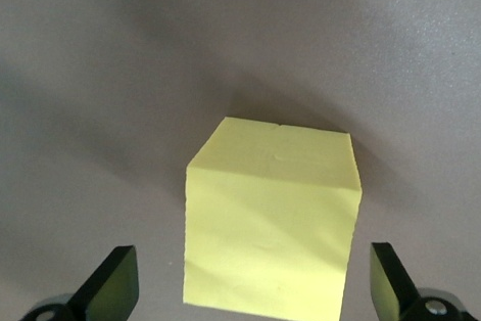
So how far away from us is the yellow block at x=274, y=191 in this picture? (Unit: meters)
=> 0.137m
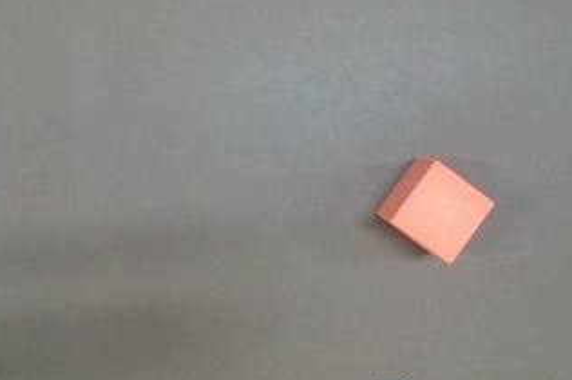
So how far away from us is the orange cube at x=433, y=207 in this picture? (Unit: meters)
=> 0.556m
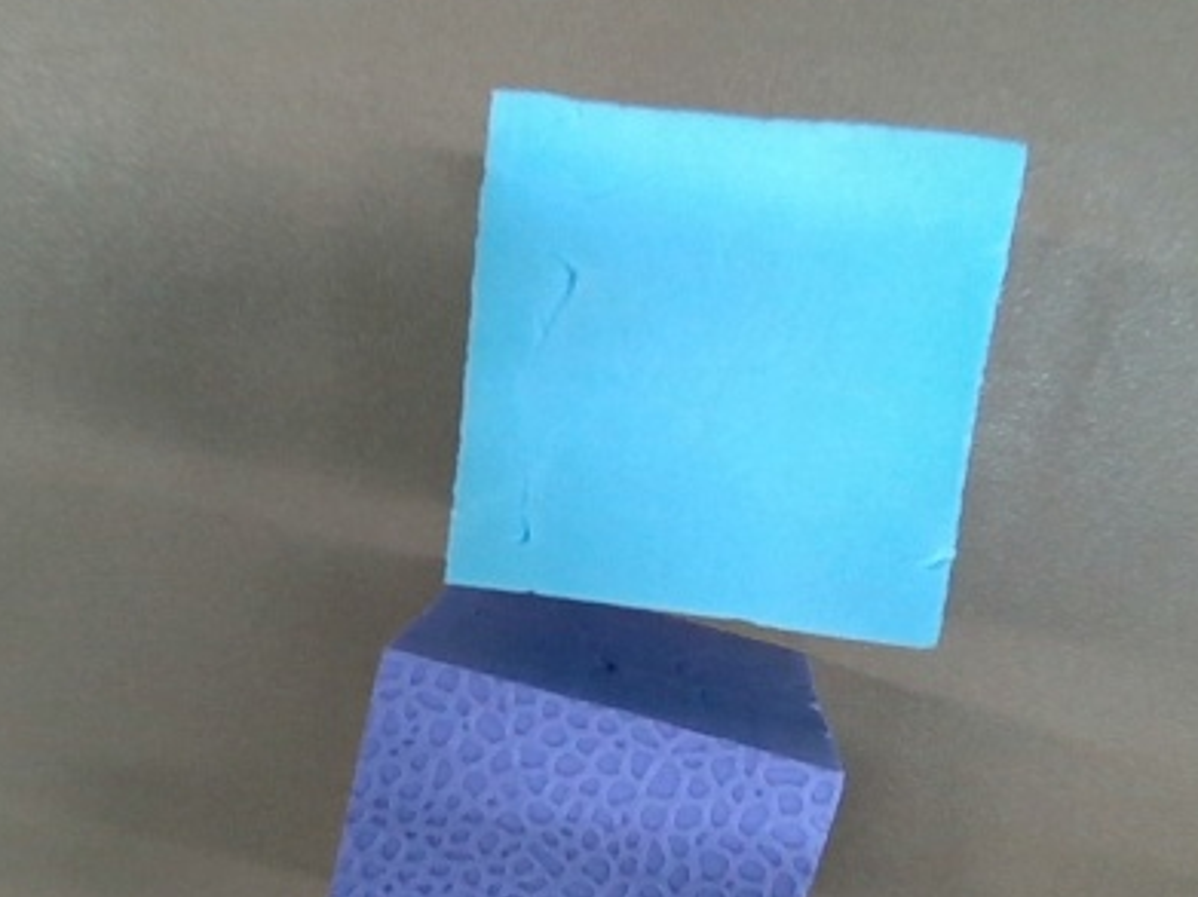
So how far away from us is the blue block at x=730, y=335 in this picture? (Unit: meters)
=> 0.139m
